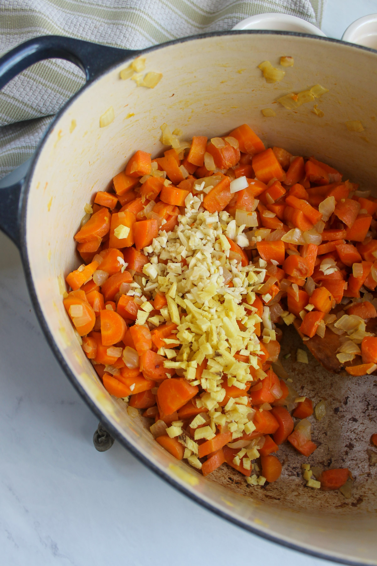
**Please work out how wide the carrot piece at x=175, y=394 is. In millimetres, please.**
Roughly 20 mm.

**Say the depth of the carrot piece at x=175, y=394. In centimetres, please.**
Roughly 33.5 cm.

